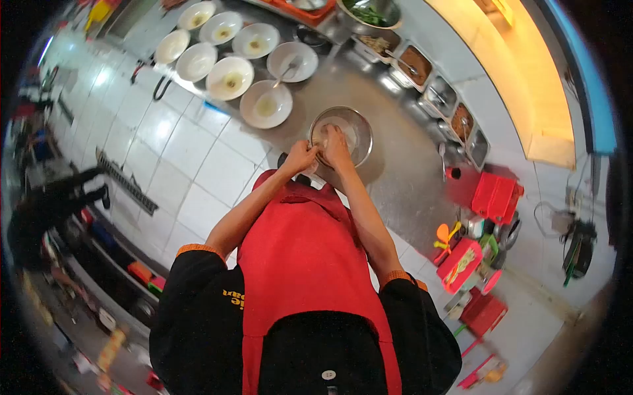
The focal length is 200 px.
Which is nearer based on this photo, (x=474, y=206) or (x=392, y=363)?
(x=392, y=363)

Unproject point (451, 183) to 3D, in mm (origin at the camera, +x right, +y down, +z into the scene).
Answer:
(655, -72, 799)

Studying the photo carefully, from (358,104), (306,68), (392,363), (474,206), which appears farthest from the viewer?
(474,206)

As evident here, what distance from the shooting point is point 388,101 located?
693 millimetres

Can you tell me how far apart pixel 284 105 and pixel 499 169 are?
1.01 meters

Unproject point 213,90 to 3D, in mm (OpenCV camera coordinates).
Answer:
(-341, -373, 572)

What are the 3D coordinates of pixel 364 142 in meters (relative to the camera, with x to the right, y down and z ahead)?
(0.173, -0.189, 0.651)

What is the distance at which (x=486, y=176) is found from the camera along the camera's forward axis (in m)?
0.73

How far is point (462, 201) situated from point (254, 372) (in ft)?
3.70

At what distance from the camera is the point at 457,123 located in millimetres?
640

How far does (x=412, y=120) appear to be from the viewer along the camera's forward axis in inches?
28.33

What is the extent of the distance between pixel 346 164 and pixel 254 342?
0.46 m

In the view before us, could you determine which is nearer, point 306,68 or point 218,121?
point 306,68

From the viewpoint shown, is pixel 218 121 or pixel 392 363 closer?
pixel 392 363

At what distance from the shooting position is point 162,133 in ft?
4.22

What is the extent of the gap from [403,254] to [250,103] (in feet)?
6.71

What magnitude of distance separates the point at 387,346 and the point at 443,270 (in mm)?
982

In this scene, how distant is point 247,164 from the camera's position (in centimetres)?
144.1

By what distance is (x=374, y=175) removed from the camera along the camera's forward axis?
74.1cm

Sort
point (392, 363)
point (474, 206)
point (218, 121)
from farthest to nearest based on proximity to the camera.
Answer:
1. point (218, 121)
2. point (474, 206)
3. point (392, 363)

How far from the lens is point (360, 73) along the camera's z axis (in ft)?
2.19

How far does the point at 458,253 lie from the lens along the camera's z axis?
0.90 metres

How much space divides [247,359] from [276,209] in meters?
0.35
